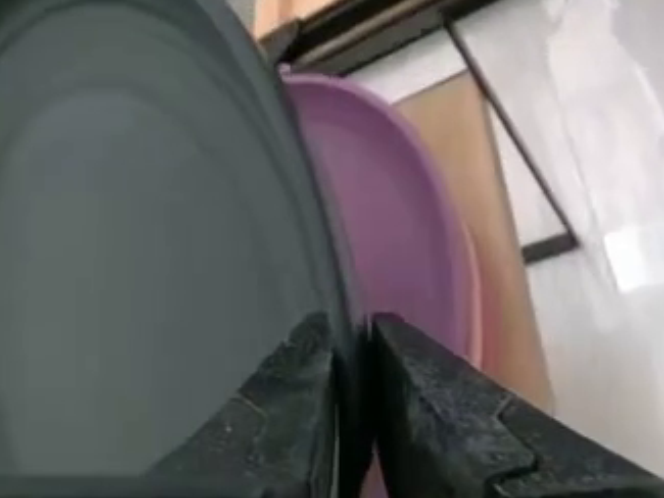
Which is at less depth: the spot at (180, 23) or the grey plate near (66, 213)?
the spot at (180, 23)
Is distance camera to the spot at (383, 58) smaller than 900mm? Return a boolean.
true
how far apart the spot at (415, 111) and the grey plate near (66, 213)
roughly 125mm
